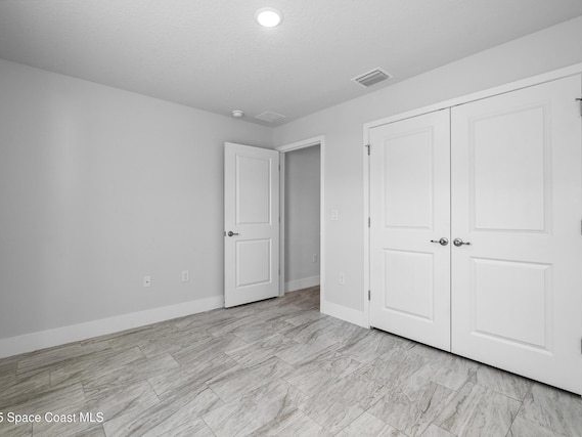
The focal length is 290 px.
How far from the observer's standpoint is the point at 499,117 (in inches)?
85.9

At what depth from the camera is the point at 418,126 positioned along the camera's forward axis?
264cm

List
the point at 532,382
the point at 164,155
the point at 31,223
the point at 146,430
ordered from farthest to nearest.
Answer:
1. the point at 164,155
2. the point at 31,223
3. the point at 532,382
4. the point at 146,430

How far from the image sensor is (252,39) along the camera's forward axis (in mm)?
2147

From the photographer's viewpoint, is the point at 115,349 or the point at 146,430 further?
the point at 115,349

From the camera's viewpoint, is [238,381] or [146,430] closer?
[146,430]

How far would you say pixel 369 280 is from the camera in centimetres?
307

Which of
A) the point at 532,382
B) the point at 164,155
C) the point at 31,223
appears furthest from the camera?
the point at 164,155

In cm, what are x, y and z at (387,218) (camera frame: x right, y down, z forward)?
(97, 0, 290)

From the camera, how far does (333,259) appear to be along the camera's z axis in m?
3.43

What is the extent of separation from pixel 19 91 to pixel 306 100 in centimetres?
264

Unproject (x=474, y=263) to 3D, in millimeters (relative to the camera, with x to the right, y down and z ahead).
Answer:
(1486, 364, 2334)

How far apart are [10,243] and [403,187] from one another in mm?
3512

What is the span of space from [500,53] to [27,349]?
15.1 feet

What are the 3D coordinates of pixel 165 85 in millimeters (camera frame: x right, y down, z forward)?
(-1264, -1339, 2926)

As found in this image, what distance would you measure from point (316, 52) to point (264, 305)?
9.79 feet

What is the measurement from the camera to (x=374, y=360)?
2386mm

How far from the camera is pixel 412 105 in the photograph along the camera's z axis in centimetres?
270

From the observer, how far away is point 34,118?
260cm

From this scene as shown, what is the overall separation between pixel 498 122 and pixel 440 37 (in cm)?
77

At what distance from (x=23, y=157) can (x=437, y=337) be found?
3.95 metres

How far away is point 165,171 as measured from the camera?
11.0 ft

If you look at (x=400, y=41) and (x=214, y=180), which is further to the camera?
(x=214, y=180)
